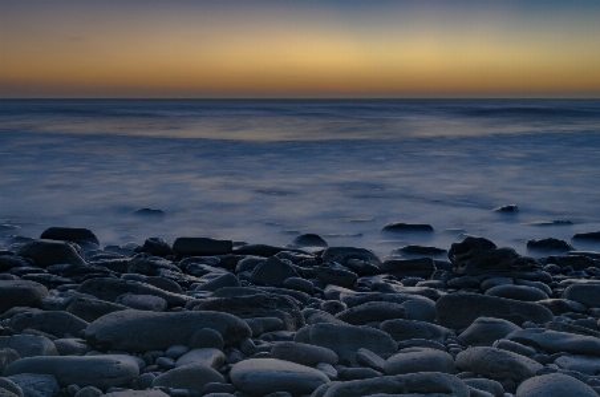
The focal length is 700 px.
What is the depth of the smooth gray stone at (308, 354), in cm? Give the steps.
Opposite edges: (271, 347), (338, 361)
True size ≈ 24.3 cm
Size in the image = √((338 − 271)² + (361 − 347)²) = 68 px
Distance = focal length × true size / size in the image = 700 × 24.3 / 68 = 250.1 cm
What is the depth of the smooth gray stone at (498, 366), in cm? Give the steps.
Opposite edges: (457, 354), (536, 373)
True size ≈ 28.2 cm
Size in the image = √((536 − 457)² + (373 − 354)²) = 81 px
Distance = focal length × true size / size in the image = 700 × 28.2 / 81 = 243.7 cm
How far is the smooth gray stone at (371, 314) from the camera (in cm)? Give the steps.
Opposite edges: (337, 317), (403, 307)
True size ≈ 31.0 cm
Size in the image = √((403 − 337)² + (317 − 307)²) = 67 px
Distance = focal length × true size / size in the image = 700 × 31.0 / 67 = 323.9 cm
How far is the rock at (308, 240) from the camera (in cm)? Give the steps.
Opposite edges: (292, 241), (327, 242)
True size ≈ 30.4 cm
Size in the image = √((327 − 292)² + (242 − 241)²) = 35 px
Distance = focal length × true size / size in the image = 700 × 30.4 / 35 = 608.0 cm
